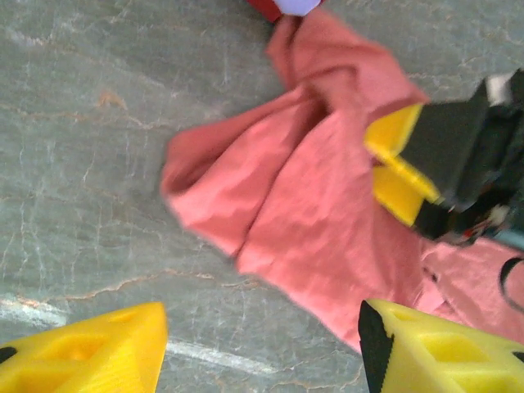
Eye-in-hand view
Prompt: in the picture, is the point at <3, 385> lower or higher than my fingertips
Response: Lower.

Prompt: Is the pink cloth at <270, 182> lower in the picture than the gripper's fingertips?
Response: No.

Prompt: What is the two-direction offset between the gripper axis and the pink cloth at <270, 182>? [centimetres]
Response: 0.6 centimetres right, 3.3 centimetres down.

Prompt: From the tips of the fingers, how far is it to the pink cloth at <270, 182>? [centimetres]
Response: Roughly 17.9 centimetres.

